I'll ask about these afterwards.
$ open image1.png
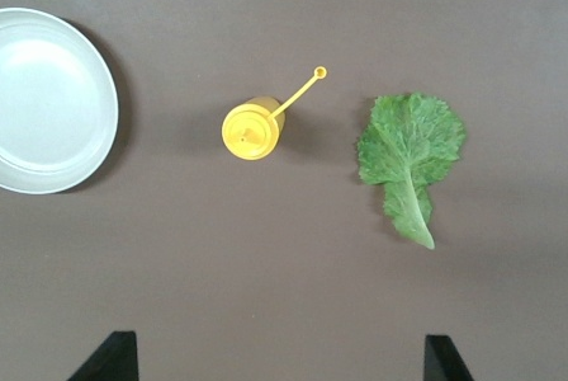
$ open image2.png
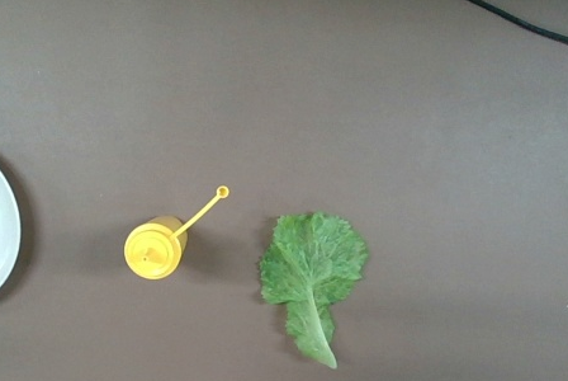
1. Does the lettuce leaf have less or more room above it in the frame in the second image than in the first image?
more
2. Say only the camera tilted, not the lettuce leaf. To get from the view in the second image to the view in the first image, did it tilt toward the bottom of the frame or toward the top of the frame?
toward the bottom of the frame
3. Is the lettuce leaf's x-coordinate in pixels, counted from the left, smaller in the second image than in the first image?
yes
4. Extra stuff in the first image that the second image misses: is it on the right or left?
left
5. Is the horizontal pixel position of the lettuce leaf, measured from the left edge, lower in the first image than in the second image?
no
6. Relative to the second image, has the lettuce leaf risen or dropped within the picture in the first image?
risen
